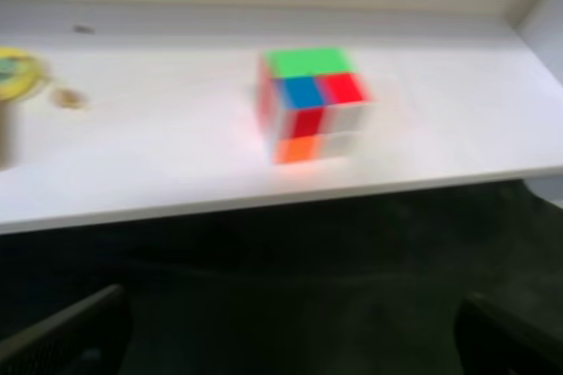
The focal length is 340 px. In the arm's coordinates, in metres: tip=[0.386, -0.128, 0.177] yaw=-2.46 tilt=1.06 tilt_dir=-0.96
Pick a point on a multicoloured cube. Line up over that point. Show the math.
Multicoloured cube: pixel (312, 95)
Spot straight below the gripper: (263, 359)
Offset right in the image ≈ 0.011 m
Offset up in the image ≈ 0.118 m
Image right, in the arm's axes = (cos(yaw), sin(yaw)) = (cos(-2.46), sin(-2.46)) = (-0.777, -0.630)
Image up, in the arm's axes = (-sin(yaw), cos(yaw)) = (0.630, -0.777)
Move = offset right × image right + offset up × image up = 0.011 × (-0.777, -0.630) + 0.118 × (0.630, -0.777) = (0.066, -0.099) m
Goal = tip + move = (0.386, -0.128) + (0.066, -0.099) = (0.452, -0.227) m
Distance to move = √(0.066² + (-0.099)²) = 0.119 m
Already lined up (within 0.02 m)? 0.119 ≥ 0.02, so no
